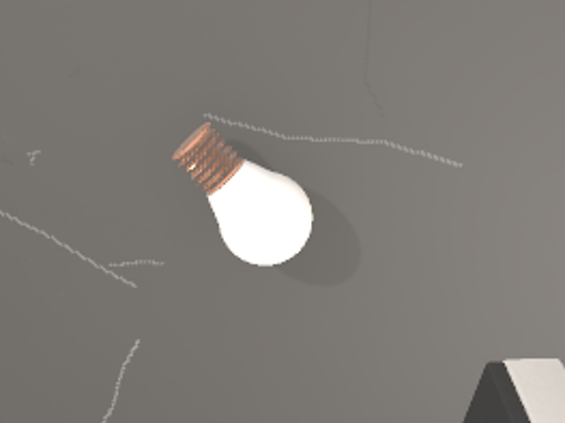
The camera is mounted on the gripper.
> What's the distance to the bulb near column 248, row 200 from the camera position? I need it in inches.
Roughly 6.8 in from the viewpoint.
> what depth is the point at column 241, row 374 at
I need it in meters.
It's roughly 0.209 m from the lens.
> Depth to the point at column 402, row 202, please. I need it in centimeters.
Close to 19.5 cm.
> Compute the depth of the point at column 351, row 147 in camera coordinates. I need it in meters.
The depth is 0.190 m.
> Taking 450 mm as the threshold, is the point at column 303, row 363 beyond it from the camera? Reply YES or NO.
NO
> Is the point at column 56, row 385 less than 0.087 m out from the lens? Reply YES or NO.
NO
